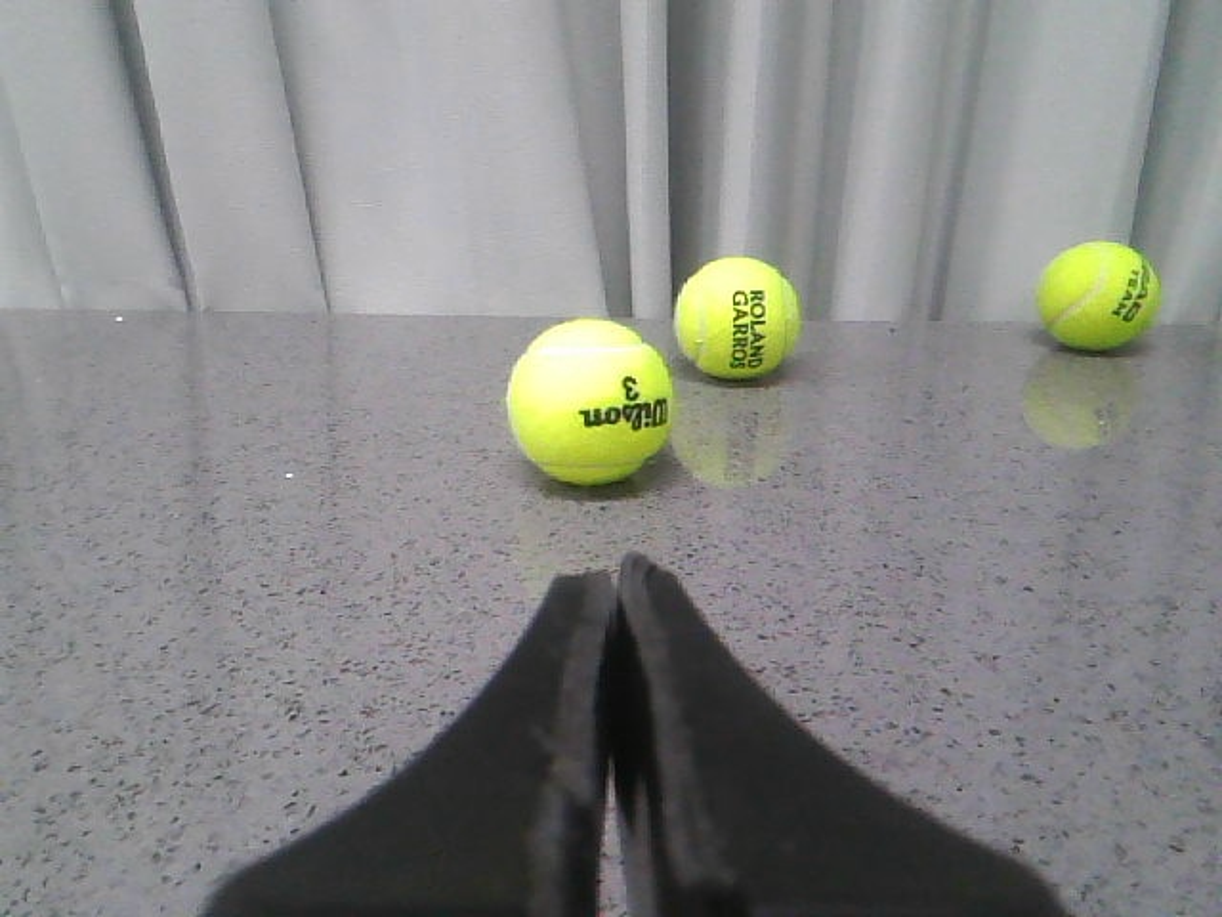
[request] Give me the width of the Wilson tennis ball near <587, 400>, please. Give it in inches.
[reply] 2.6
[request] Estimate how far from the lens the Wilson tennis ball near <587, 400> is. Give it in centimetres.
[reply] 35.6
